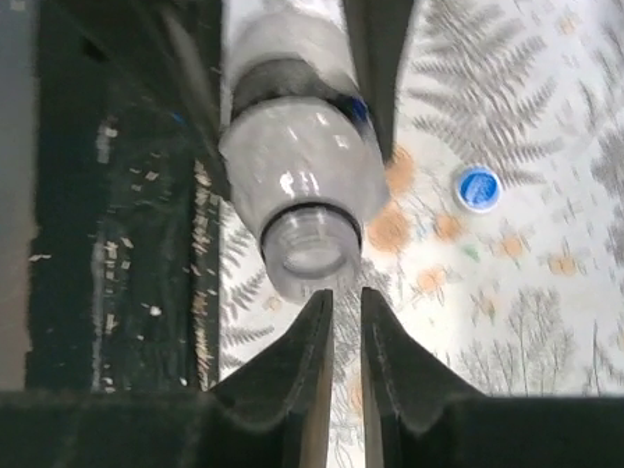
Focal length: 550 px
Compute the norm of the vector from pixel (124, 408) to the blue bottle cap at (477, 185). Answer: 33 cm
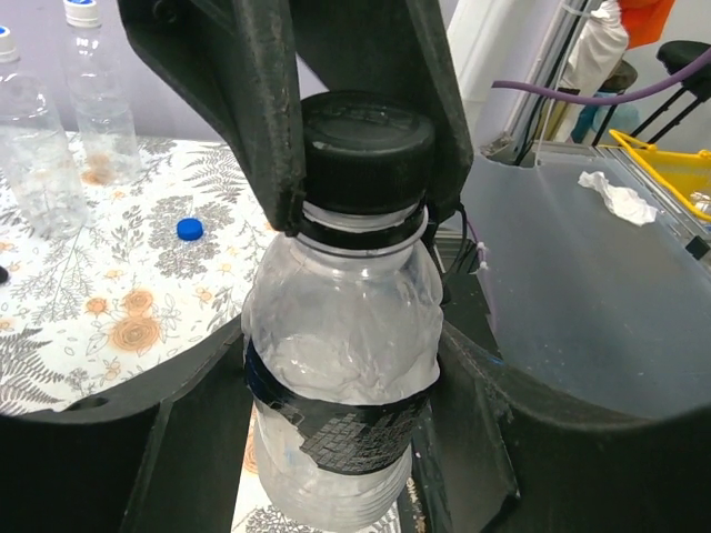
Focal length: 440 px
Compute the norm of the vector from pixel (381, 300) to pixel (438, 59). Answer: 5 cm
